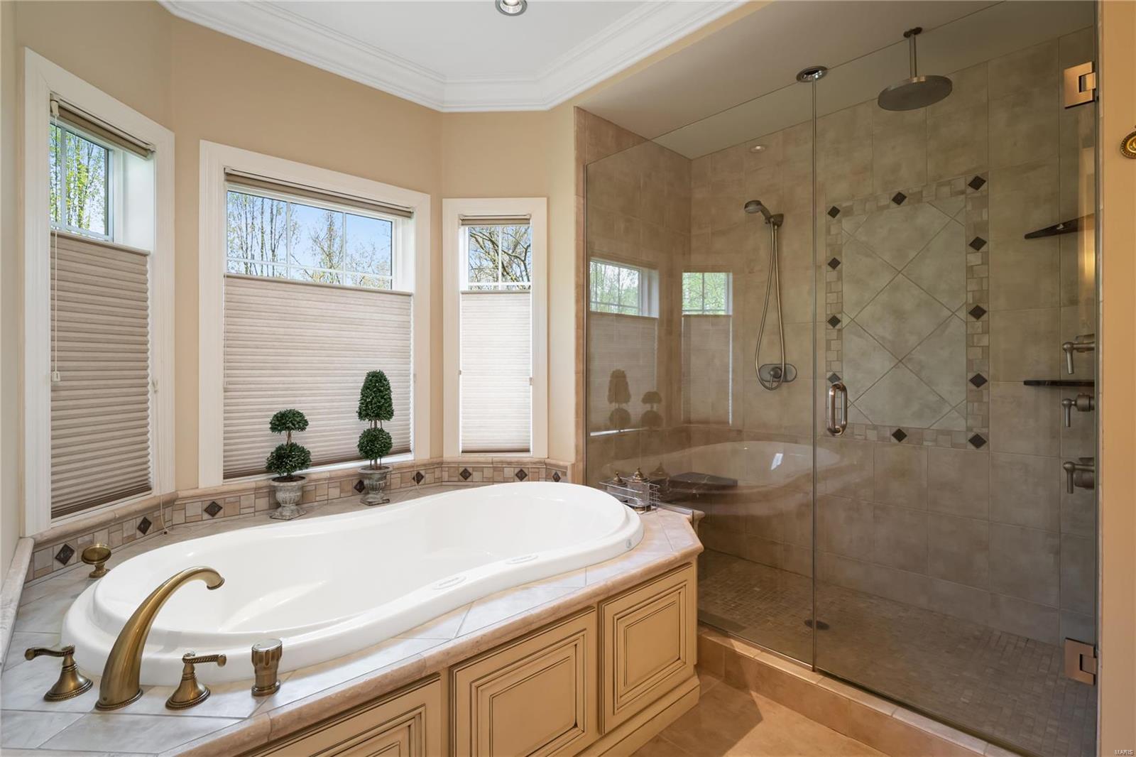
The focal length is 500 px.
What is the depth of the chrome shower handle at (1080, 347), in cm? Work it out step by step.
Edge pixels: (1074, 339), (1074, 374)
Physical size ≈ 11.9 cm
Size in pixels = 374 - 339 = 35 px
Distance = focal length * physical size / size in pixels = 500 * 11.9 / 35 = 170.0 cm
